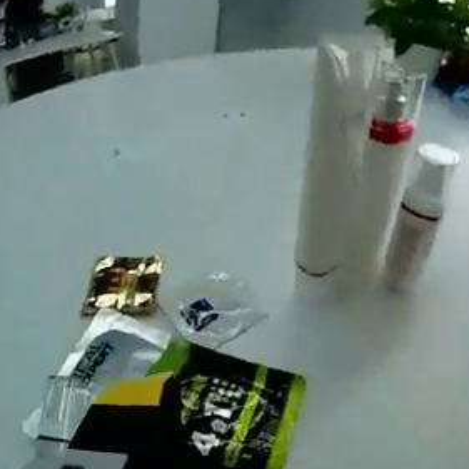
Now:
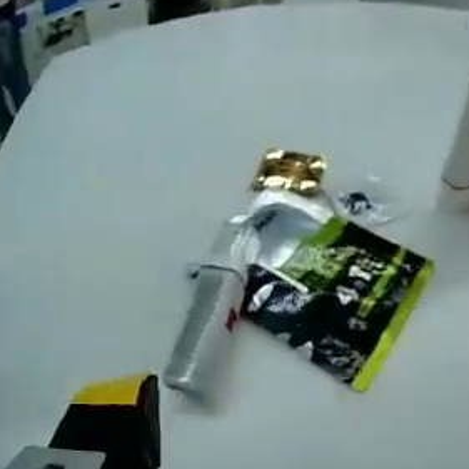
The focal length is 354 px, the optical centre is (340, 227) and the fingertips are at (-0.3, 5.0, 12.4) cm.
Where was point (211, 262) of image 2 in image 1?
[41, 432]
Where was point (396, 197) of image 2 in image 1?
[246, 298]
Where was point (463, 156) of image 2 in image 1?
[316, 233]
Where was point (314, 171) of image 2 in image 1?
[149, 278]
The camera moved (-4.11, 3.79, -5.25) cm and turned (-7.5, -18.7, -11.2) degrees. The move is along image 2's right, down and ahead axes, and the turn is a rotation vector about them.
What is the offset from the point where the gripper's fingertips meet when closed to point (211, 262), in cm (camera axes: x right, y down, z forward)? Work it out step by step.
Same point in image 1: (41, 432)
Lens distortion: too large to triangulate
Estimated depth ≈ 22.0 cm
Right of the camera ≈ -8.5 cm
Down from the camera ≈ 2.3 cm
From the fingertips = (right, down, depth) - fingertips = (-8.5, 2.3, 22.0) - (-0.3, 5.0, 12.4) = (-8.2, -2.7, 9.6) cm
Between the fingers? no
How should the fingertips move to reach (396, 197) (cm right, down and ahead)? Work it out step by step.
Same point in image 1: (246, 298)
Lens distortion: small
With the camera's turn undone = (246, 298) rotated by (7.5, 18.7, 11.2) degrees = (357, 241)
Parallax in y = 241 - 197 = 44 px
Pixels from centre = 241 - 227 = 14 px
Depth = (focal length · move down - pixels from centre · move ahead) / parallax = (354 · 3.79 - 14 · (-5.25)) / 44 = (1341.66 - (-73.5)) / 44 = 1415.16 / 44 = 32.2 cm
Right of the camera = (x - centre x) · depth / focal length = (396 - 340) · 32.2 / 354 = 5.1 cm
Down from the camera = (y - centre y) · depth / focal length = (197 - 227) · 32.2 / 354 = -2.7 cm
From the fingertips = (right, down, depth) - fingertips = (5.1, -2.7, 32.2) - (-0.3, 5.0, 12.4) = (5.4, -7.7, 19.8) cm
Between the fingers? no
